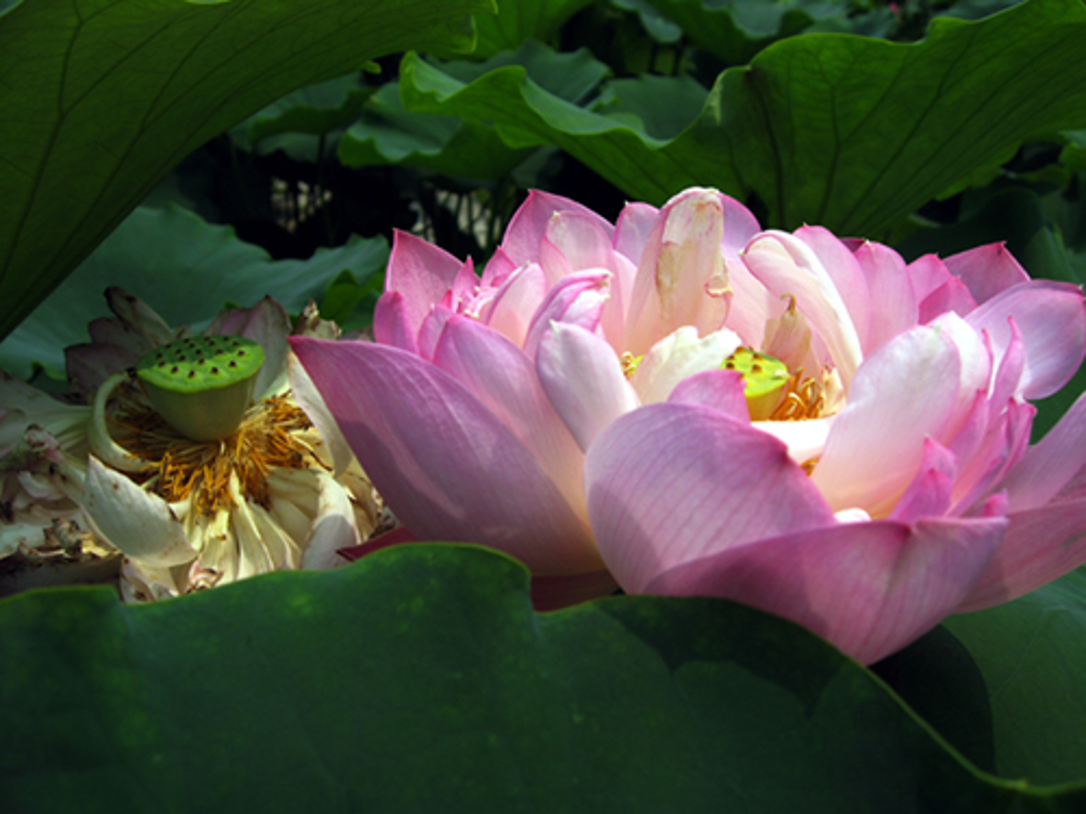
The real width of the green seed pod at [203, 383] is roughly 37 millimetres.
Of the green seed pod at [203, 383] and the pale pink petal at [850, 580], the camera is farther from the green seed pod.
